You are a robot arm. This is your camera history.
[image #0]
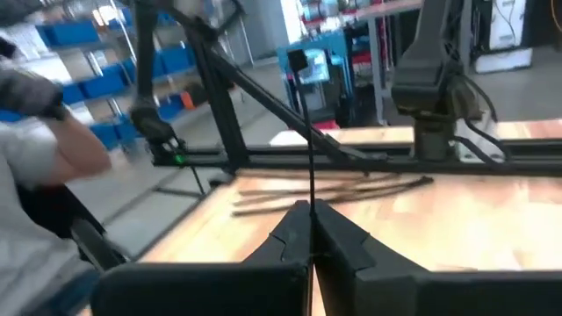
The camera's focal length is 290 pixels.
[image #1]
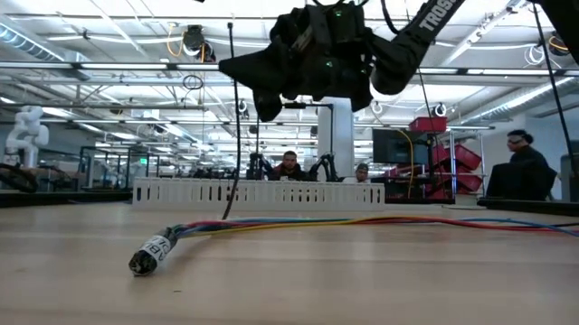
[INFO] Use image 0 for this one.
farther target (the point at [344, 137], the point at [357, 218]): The point at [344, 137].
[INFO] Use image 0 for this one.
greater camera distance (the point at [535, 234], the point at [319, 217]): The point at [535, 234].
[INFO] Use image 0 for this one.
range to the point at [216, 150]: 0.661 meters.
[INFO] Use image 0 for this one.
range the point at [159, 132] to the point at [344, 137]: 0.429 meters.
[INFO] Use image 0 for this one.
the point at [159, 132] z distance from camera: 0.673 meters.
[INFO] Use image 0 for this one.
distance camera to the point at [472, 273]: 0.036 meters.
